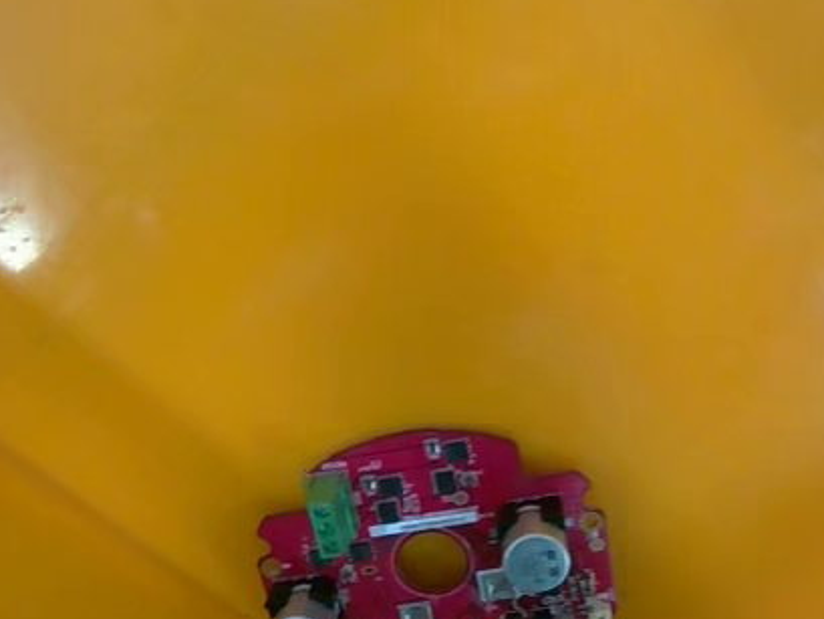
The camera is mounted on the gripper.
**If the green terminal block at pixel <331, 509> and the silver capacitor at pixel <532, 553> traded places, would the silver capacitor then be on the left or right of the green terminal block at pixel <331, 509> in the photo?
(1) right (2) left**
(2)

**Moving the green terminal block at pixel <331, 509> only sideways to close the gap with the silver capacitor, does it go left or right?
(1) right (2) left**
(1)

